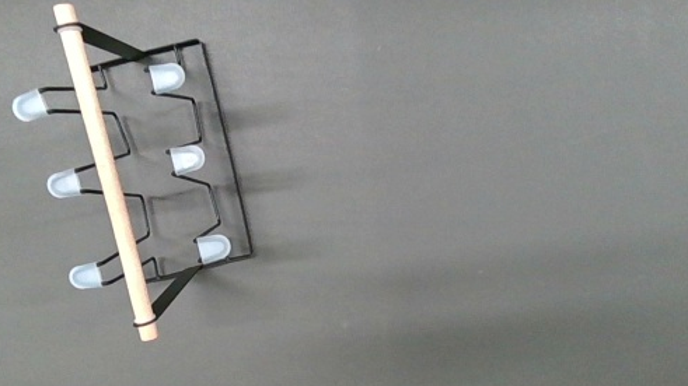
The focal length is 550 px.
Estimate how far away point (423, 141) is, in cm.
55.8
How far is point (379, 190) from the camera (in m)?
0.57
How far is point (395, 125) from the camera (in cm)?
55.5
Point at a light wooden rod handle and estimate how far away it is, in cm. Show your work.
Pixel: (72, 41)
Edge pixels: (62, 4), (150, 338)
Span in the image = sqrt((150 - 62)^2 + (338 - 4)^2) = 345 px
Actual span: about 24.5 cm
Depth = focal length * actual span / span in the image = 550 * 24.5 / 345 = 39.1 cm
